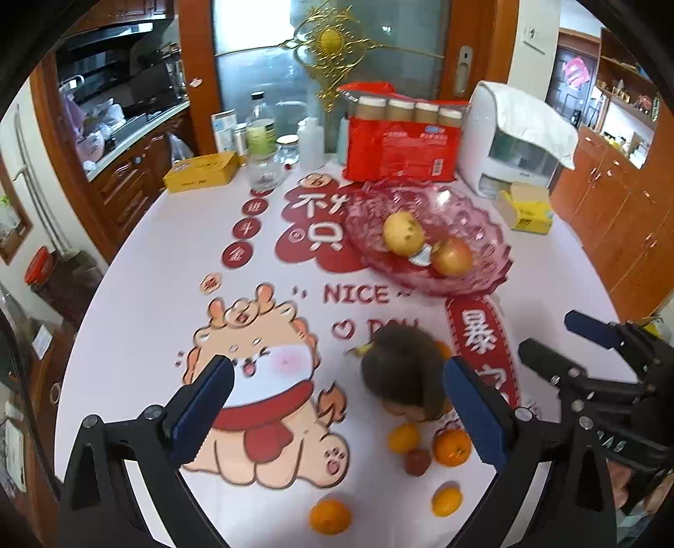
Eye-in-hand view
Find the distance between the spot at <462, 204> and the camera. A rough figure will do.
The depth is 42 centimeters.
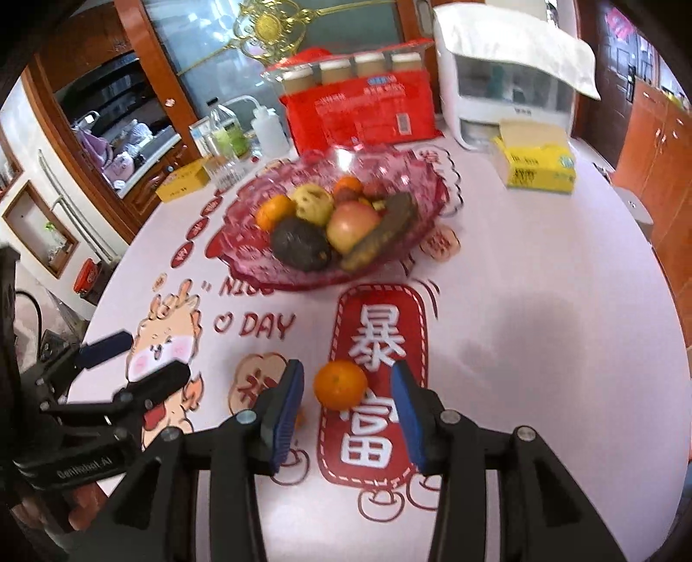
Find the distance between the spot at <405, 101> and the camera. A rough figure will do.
The depth is 38 centimeters.
